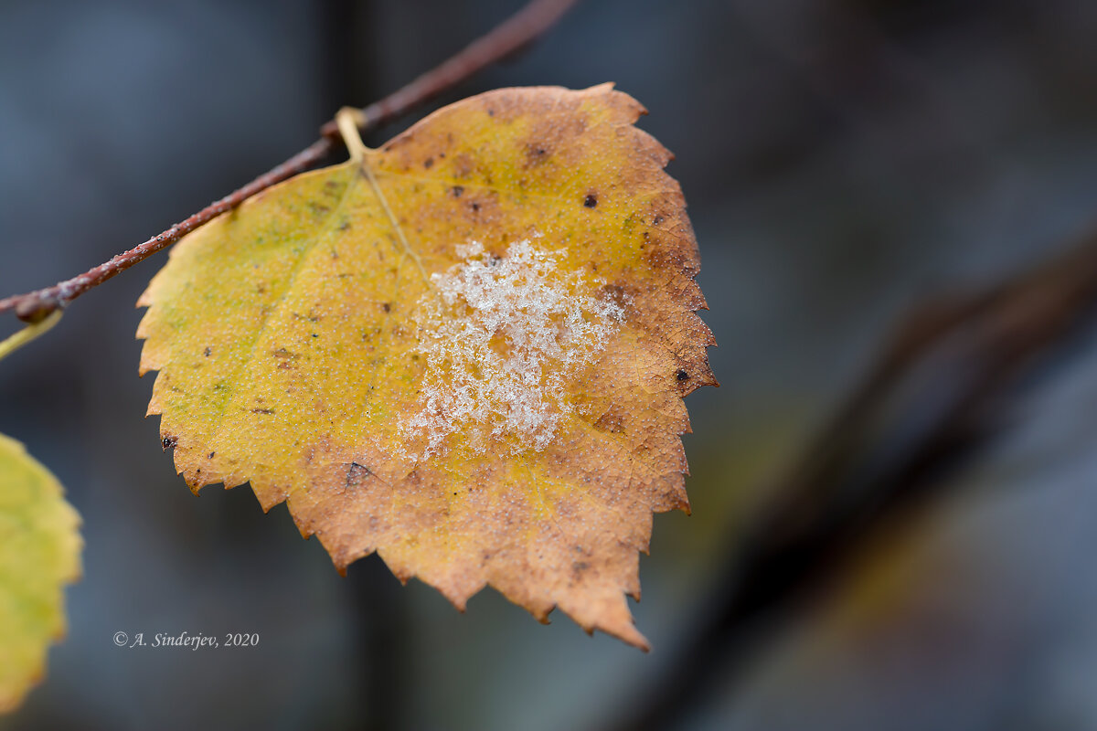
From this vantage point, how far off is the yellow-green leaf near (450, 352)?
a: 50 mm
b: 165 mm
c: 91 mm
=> a
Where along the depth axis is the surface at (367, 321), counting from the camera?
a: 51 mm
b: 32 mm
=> a
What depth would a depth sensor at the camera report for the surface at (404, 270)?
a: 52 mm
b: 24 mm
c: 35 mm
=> a
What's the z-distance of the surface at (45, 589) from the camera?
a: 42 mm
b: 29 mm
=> a
